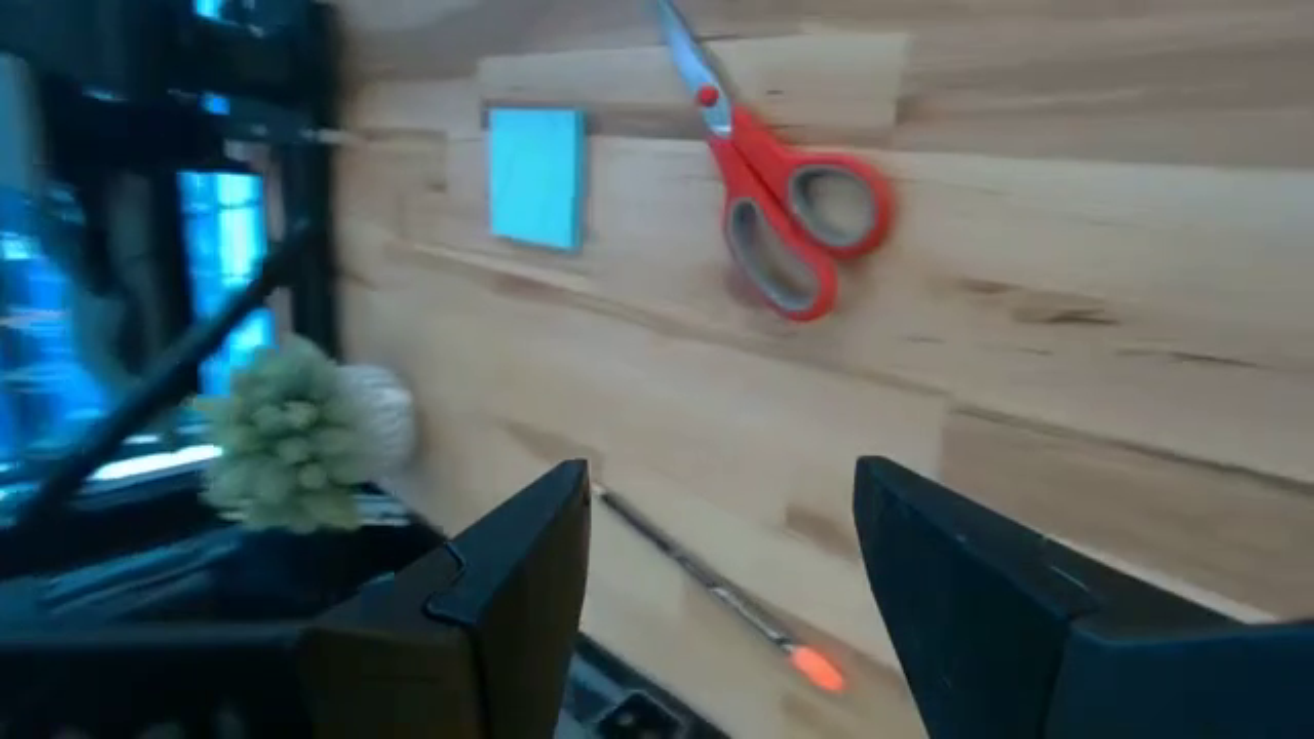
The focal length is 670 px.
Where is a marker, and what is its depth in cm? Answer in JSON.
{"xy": [809, 659], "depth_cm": 32.4}
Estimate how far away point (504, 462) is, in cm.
47.0
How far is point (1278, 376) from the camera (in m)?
0.20
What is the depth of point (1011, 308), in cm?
24.5
